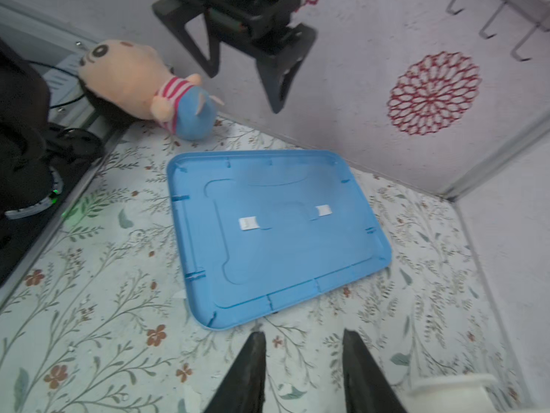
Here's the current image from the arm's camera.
Quick one: tapping the lid to move it nearer the striped-shirt plush. right or left side, as seen in the image? -> Right
Of left or right, which half of the picture lacks the striped-shirt plush? -> Right
